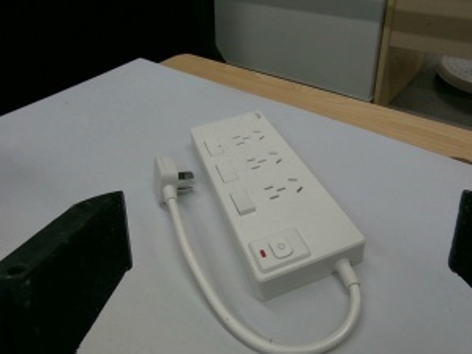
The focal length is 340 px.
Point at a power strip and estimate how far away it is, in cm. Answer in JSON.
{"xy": [294, 231], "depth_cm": 25.8}
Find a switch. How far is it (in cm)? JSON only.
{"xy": [243, 203], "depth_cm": 28.3}
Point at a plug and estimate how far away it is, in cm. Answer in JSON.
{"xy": [174, 177], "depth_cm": 31.1}
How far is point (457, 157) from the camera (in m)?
0.380
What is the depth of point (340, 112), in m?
0.469
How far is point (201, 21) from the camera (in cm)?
135.4
